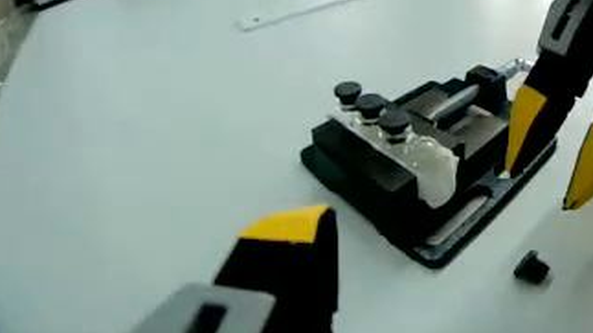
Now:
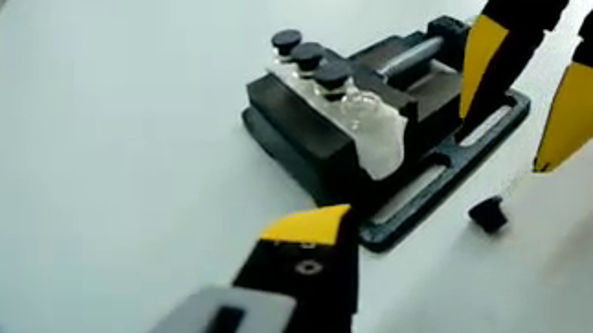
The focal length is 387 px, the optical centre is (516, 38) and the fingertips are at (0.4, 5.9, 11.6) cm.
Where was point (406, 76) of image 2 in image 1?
[449, 119]
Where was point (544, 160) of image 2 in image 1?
[572, 199]
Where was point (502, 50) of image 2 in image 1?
[541, 113]
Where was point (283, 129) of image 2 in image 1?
[348, 167]
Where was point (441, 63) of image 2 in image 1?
[479, 107]
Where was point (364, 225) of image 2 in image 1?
[421, 246]
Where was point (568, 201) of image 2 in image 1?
out of view
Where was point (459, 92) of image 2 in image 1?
[501, 140]
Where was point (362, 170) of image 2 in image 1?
[422, 200]
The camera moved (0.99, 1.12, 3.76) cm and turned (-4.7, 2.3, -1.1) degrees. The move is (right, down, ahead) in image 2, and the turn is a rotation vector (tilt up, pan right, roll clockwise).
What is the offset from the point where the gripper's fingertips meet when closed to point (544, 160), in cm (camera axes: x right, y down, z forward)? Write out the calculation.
In image 1: (572, 199)
Lens distortion: too large to triangulate
Estimated depth ≈ 14.6 cm
Right of the camera ≈ 1.1 cm
Down from the camera ≈ 4.8 cm
Offset = (right, down, depth) - fingertips = (1.1, 4.8, 14.6) - (0.4, 5.9, 11.6) = (0.7, -1.1, 3.0) cm
Would closing now pinch that exact spot? no
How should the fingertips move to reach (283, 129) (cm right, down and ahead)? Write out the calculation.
In image 1: (348, 167)
Lens distortion: too large to triangulate
Estimated depth ≈ 15.6 cm
Right of the camera ≈ -11.1 cm
Down from the camera ≈ 4.3 cm
Offset = (right, down, depth) - fingertips = (-11.1, 4.3, 15.6) - (0.4, 5.9, 11.6) = (-11.5, -1.6, 4.0) cm
Would closing now pinch that exact spot? no
